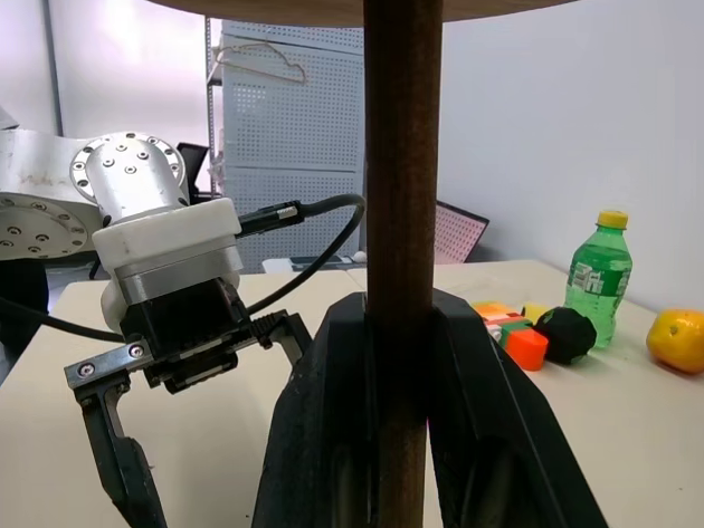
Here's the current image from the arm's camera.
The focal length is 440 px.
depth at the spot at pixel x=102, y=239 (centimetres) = 15.1
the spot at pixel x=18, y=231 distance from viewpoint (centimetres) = 23.5
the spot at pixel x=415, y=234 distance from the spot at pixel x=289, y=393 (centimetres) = 3.3
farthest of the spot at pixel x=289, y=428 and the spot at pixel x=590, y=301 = spot at pixel x=590, y=301
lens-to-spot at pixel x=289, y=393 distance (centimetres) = 6.8
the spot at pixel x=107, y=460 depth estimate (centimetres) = 16.0
